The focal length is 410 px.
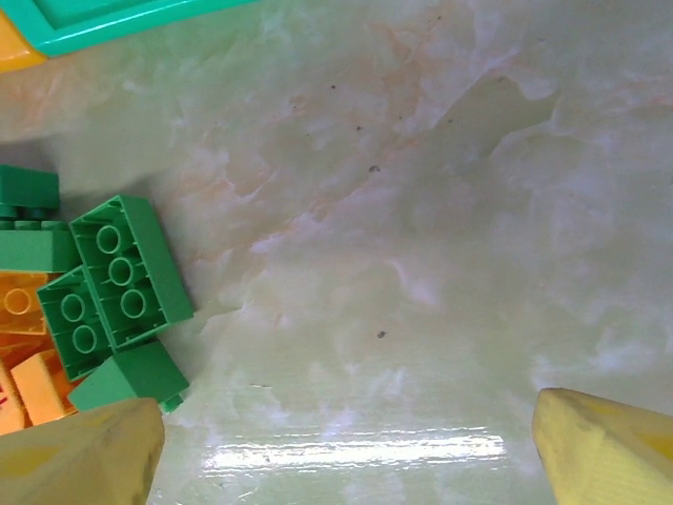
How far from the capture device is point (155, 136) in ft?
0.671

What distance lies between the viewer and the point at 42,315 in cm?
20.3

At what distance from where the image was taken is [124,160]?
0.686 feet

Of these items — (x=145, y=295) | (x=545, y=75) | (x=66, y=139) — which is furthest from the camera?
(x=66, y=139)

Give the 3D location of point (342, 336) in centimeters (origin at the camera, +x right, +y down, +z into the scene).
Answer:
(0.1, 3.7, 18.3)

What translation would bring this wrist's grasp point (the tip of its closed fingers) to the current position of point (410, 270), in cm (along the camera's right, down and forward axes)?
(2.9, -2.9, 8.2)

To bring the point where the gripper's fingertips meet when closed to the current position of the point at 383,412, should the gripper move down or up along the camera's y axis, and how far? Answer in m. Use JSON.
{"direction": "down", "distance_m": 0.034}

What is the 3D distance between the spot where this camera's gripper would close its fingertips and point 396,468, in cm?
10.5

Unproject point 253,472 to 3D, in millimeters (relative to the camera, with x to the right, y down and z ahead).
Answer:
(-41, 105, 194)

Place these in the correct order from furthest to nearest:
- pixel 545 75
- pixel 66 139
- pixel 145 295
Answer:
pixel 66 139, pixel 145 295, pixel 545 75

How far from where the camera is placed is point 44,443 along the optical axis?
7.1 cm

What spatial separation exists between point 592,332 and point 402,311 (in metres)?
0.074

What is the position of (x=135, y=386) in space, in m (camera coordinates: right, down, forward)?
(-0.088, 0.058, 0.175)

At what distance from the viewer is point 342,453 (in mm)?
184

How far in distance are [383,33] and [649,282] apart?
0.147 meters

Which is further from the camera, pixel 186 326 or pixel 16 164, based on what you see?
pixel 16 164

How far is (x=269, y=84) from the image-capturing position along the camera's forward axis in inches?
7.46

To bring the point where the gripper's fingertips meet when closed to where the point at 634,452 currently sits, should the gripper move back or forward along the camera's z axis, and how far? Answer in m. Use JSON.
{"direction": "back", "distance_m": 0.030}

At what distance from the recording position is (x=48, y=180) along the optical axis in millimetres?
214

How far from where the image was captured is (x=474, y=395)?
17.0cm

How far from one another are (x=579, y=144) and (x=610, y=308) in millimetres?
65

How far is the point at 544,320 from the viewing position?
6.41 inches

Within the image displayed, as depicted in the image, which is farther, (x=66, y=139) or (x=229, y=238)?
(x=66, y=139)

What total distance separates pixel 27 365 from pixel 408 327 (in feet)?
0.574

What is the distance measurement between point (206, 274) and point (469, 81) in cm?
14.7

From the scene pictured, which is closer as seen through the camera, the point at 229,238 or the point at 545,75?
the point at 545,75
